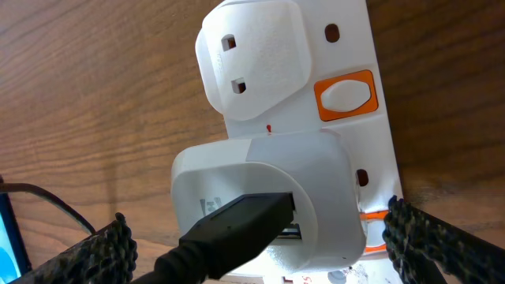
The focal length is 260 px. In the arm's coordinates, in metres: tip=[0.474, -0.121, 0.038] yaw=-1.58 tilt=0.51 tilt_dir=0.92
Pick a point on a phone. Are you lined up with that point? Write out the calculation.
Phone: at (14, 261)
Where the gripper would land: (287, 194)
Error right in the picture ≈ -0.305 m
Error up in the picture ≈ -0.122 m
Picture right, in the arm's axes = (cos(yaw), sin(yaw)) = (cos(-1.58), sin(-1.58)) = (-0.009, -1.000)
Picture up, in the arm's axes = (-sin(yaw), cos(yaw)) = (1.000, -0.009)
Move = error right · picture right + error up · picture up = -0.305 · (-0.009, -1.000) + (-0.122) · (1.000, -0.009) = (-0.119, 0.306) m
Target = tip + move = (0.474, -0.121) + (-0.119, 0.306) = (0.355, 0.185) m
Distance to move = √((-0.119)² + 0.306²) = 0.328 m
Lined up (within 0.02 m)? 0.328 ≥ 0.02, so no
